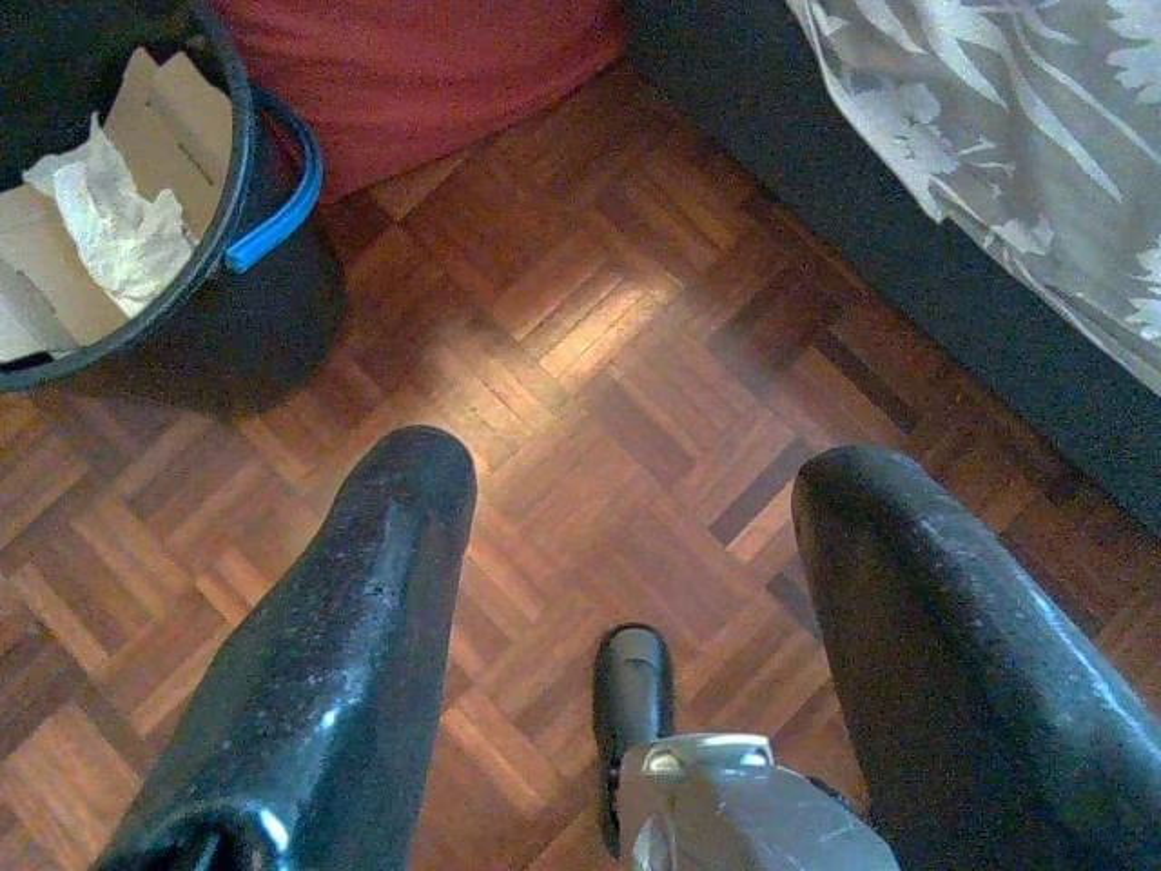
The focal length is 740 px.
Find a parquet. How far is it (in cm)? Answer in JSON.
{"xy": [586, 298], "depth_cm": 70.8}
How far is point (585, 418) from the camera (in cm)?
69.1
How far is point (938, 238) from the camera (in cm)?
53.9
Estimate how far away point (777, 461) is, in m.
0.680
